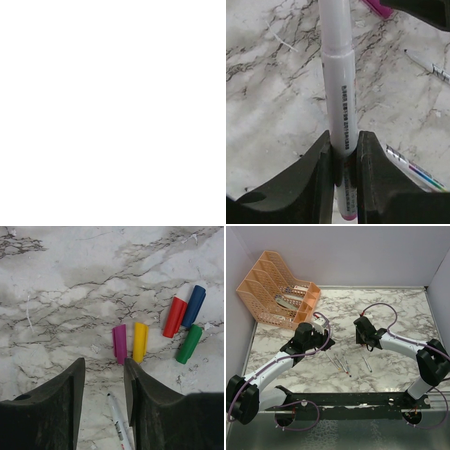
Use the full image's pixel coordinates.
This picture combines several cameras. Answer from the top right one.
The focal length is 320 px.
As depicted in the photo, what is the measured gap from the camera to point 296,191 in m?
0.081

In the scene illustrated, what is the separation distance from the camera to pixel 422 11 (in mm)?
232

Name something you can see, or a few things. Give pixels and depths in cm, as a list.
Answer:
- pale pen [336, 54]: 9.0 cm

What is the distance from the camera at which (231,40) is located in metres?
0.276

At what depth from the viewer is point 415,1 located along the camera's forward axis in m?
0.233

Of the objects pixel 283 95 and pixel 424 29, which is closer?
pixel 283 95

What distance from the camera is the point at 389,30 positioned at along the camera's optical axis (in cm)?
32.4

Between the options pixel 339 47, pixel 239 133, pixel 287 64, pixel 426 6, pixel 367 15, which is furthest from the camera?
pixel 367 15

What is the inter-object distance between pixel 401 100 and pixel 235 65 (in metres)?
0.158

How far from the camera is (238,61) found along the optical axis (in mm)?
275

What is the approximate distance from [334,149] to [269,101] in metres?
0.168

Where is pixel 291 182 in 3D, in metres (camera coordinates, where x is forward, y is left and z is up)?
(0.088, 0.013, -0.019)

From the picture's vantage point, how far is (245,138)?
0.872ft

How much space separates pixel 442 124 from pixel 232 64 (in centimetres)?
21.0

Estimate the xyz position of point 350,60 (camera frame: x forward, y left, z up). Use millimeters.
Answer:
(93, -4, 15)

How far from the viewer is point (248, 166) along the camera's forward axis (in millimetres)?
263

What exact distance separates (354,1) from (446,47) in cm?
11.4

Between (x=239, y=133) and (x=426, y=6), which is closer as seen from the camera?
(x=426, y=6)
